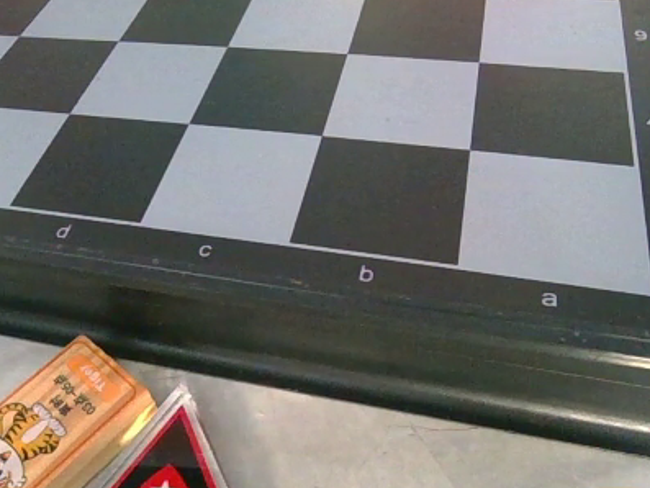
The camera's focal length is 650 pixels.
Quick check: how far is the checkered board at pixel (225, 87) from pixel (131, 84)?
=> Around 31 millimeters, point to point.
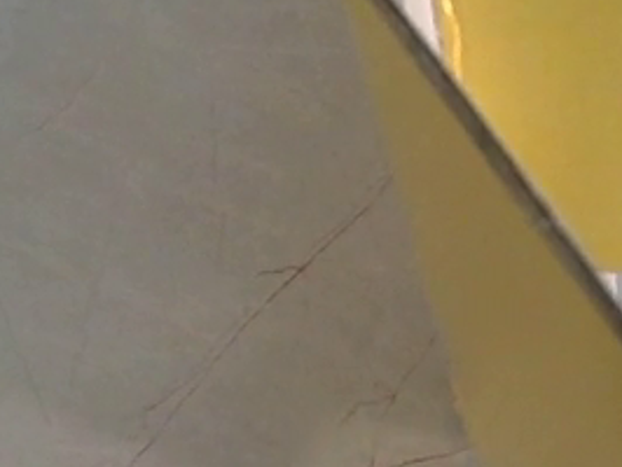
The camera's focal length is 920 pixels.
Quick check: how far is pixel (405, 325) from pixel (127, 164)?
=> Around 59 millimeters, point to point.
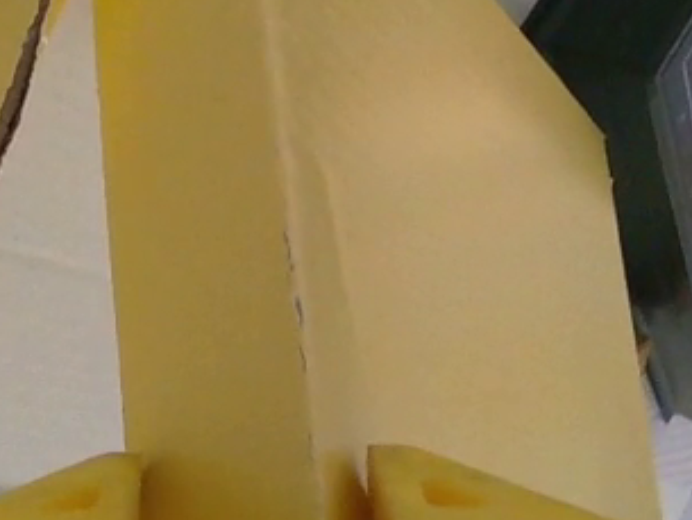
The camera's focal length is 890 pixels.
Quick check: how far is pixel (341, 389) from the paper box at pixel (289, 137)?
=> Around 27 millimeters, point to point.
